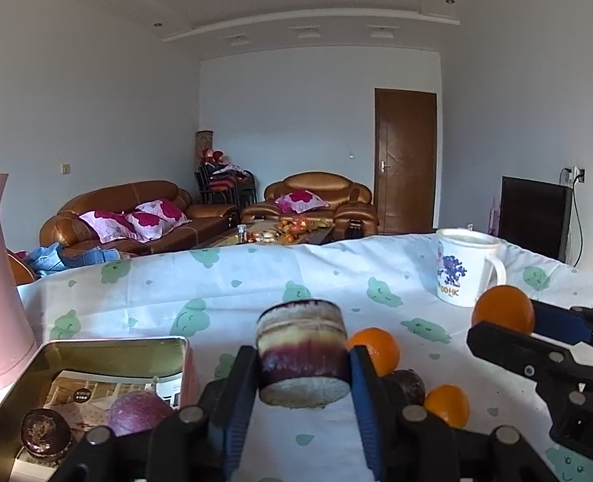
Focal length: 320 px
**closest to cam between point (486, 262) and point (491, 111)?**
point (486, 262)

**When you look at this photo, can you tell me which of the two, the purple passion fruit at (138, 412) or point (439, 193), is positioned farther away from the camera that took it?**
point (439, 193)

**Let me know the depth of point (193, 183).**
roughly 4.33 m

**From the camera's point of view, is point (421, 359) or point (173, 148) farther away?**
point (173, 148)

**From the camera, how far is point (490, 161)?**
roughly 2.50 m

**What's the spatial distance between the purple passion fruit at (138, 412) and point (439, 193)?**
roughly 4.52 m

